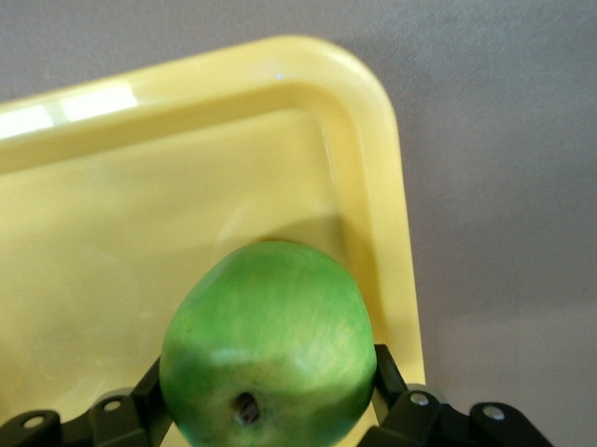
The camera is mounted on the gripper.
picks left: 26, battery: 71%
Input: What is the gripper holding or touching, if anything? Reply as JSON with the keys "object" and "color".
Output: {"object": "round fruit that looks like an apple or mango", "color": "green"}
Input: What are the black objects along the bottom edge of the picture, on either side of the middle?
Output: They are the fingers of the gripper.
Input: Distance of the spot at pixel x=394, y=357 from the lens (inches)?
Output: approx. 6.3 inches
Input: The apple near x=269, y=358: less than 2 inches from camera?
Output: no
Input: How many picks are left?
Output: 26 picks
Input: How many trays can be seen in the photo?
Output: There is one tray in view.
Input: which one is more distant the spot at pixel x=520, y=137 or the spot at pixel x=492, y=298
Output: the spot at pixel x=492, y=298
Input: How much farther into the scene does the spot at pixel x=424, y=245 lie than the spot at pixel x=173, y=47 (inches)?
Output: approx. 1.2 inches
